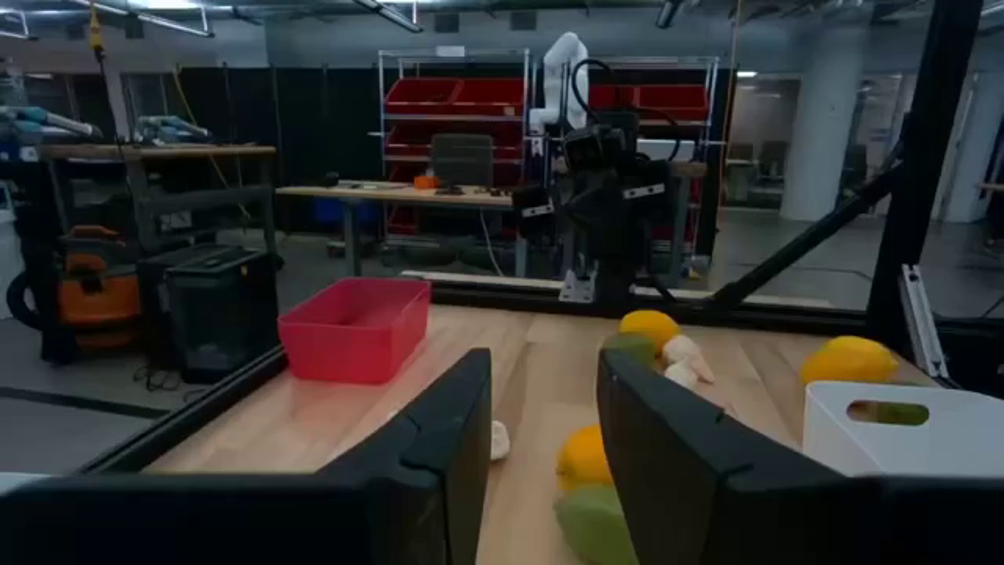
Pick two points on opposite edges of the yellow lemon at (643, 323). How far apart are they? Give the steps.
Physical size ≈ 5.8 cm
Edge pixels: (627, 315), (672, 338)
Apparent size = √((672 - 627)² + (338 - 315)²) = 51 px
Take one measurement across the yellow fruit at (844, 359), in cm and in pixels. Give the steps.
Physical size ≈ 8.9 cm
Edge pixels: (806, 360), (894, 358)
Apparent size = √((894 - 806)² + (360 - 358)²) = 88 px
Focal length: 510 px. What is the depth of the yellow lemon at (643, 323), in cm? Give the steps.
Depth = focal length · physical size / apparent size = 510 · 5.8 / 51 = 58.0 cm
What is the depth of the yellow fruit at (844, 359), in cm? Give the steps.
Depth = focal length · physical size / apparent size = 510 · 8.9 / 88 = 51.6 cm
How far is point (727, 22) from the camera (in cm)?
434.2
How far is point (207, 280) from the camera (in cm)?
219.1
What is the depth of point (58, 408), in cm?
208.2
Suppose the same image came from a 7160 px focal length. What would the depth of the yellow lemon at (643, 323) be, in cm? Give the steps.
Depth = focal length · physical size / apparent size = 7160 · 5.8 / 51 = 814.3 cm
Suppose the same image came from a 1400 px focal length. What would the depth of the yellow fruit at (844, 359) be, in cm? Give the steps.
Depth = focal length · physical size / apparent size = 1400 · 8.9 / 88 = 141.6 cm
